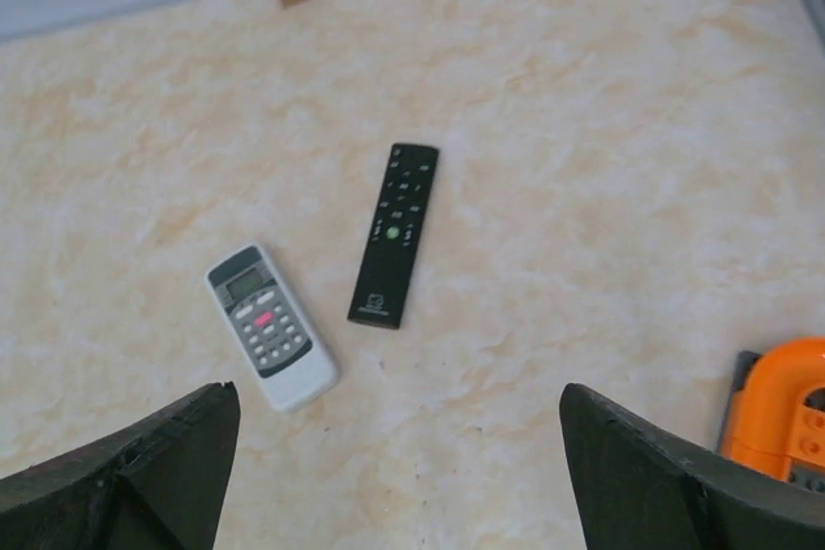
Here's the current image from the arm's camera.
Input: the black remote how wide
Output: 0.04 meters
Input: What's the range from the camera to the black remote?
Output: 0.41 meters
